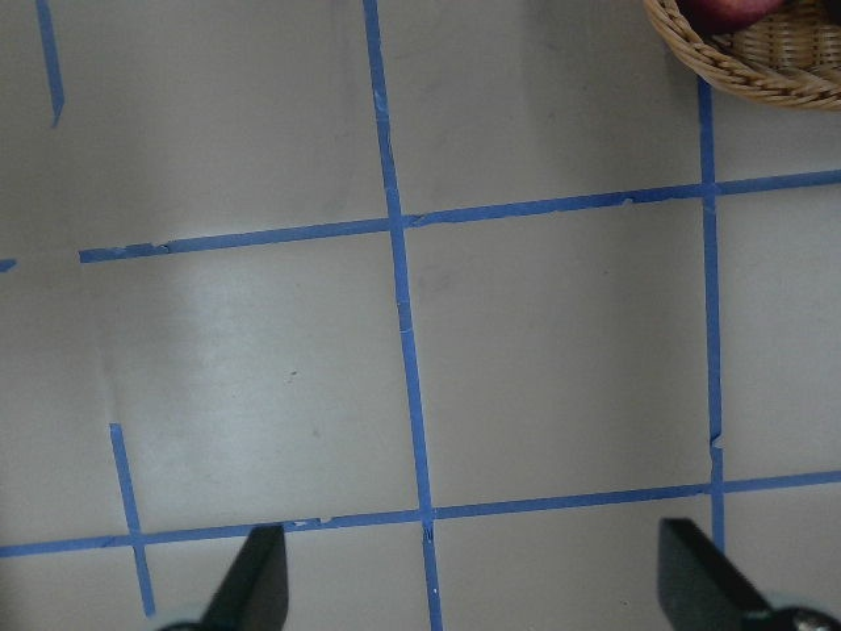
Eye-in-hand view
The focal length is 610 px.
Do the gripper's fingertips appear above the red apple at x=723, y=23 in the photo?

no

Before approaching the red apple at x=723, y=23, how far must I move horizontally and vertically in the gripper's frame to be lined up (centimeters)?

17.7 cm to the right, then 22.1 cm up

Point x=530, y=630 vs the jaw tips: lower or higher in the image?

lower

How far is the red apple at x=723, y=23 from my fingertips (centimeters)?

38.0 cm

